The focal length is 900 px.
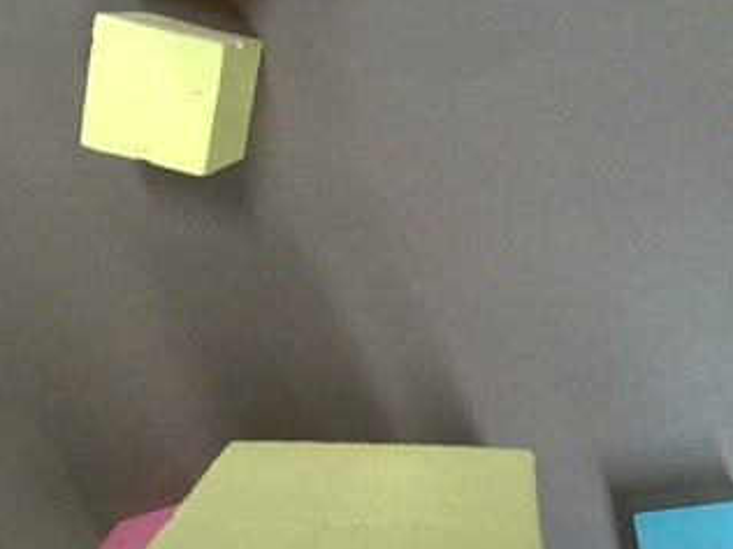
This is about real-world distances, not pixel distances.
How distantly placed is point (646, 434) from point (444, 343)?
11.9 cm

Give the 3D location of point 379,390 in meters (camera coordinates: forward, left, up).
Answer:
(0.491, -0.007, -0.064)

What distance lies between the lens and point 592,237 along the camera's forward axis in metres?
0.451

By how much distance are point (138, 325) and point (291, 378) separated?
0.090 m

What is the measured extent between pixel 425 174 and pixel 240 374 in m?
0.152

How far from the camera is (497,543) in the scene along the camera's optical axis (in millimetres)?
130

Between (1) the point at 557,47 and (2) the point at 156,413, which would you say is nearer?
(1) the point at 557,47

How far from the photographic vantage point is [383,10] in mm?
440

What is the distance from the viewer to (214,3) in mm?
452

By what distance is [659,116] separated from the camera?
0.430 m

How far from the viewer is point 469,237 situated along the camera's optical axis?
1.513 feet

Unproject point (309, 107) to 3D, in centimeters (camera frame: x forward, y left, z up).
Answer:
(45.8, 2.8, 8.3)

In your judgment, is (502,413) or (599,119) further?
(502,413)

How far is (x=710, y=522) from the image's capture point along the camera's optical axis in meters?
0.457

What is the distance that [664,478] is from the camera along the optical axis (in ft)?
1.564

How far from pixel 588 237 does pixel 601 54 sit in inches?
3.49

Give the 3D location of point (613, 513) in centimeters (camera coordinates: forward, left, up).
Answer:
(48.7, -13.8, -13.3)

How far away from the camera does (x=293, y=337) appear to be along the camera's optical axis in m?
0.491

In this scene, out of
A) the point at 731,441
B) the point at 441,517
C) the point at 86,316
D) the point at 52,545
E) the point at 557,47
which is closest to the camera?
the point at 441,517

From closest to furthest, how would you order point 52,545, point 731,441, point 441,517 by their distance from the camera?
point 441,517
point 731,441
point 52,545

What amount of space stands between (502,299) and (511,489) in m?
0.319

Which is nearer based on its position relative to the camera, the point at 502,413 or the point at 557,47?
the point at 557,47

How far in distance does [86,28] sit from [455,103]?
7.44 inches
